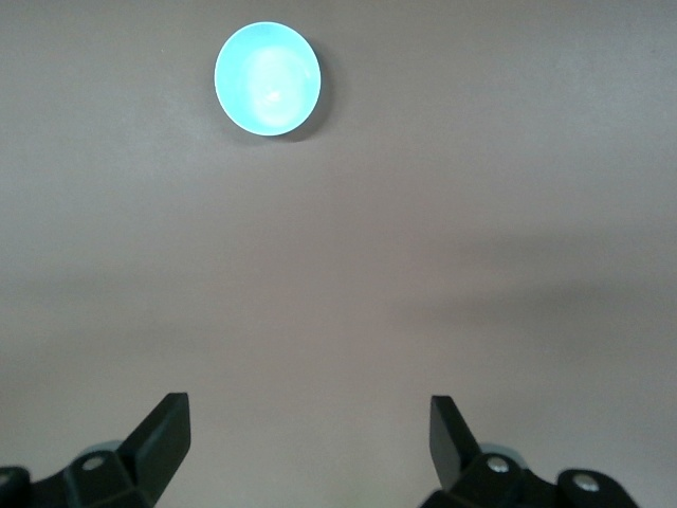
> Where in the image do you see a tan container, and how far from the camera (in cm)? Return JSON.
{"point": null, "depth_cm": null}
